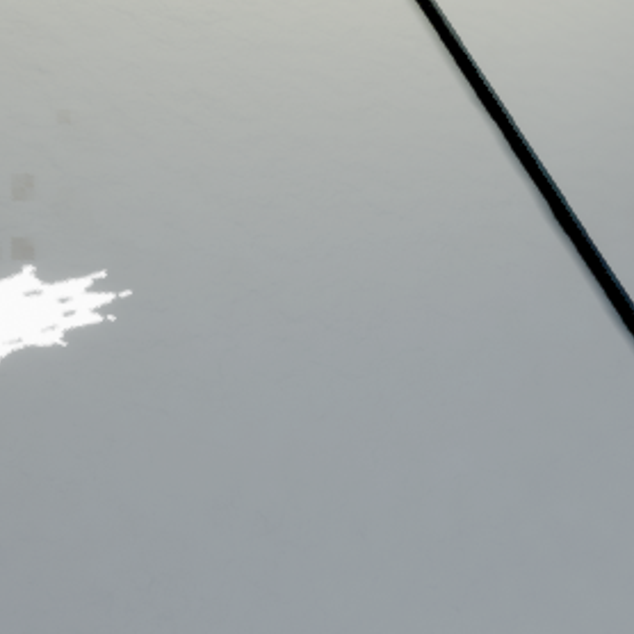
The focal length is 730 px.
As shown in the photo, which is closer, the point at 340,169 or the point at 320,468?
the point at 320,468

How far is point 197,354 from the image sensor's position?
333 cm

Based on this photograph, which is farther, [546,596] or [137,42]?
[137,42]

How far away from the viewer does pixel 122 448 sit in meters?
3.14

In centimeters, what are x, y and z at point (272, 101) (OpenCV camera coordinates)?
(-23, -115, 389)

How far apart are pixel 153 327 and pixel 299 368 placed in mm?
634

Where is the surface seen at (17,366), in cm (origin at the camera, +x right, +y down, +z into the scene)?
(-108, 14, 314)

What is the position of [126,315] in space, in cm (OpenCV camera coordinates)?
(-74, -4, 331)

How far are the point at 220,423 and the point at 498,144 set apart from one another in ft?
7.47

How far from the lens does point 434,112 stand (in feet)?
13.8

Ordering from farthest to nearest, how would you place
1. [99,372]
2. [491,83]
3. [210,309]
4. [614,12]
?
[614,12] → [491,83] → [210,309] → [99,372]

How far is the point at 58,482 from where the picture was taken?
305 cm

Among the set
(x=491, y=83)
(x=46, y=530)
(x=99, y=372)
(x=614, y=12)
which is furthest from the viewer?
(x=614, y=12)

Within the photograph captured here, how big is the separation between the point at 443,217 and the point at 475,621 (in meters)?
1.92

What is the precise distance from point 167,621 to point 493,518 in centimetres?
138

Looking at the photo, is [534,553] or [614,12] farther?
[614,12]

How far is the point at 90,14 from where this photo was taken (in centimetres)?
376

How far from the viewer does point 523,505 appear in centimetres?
349

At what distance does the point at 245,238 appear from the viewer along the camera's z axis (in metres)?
3.57

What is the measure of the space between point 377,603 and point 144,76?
2.63 meters

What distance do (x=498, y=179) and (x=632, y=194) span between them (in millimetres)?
902

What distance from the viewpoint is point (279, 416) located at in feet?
10.9

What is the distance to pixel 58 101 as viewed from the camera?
140 inches
